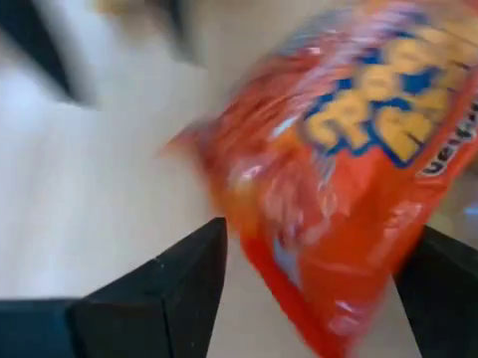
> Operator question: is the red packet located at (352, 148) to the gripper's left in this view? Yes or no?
No.
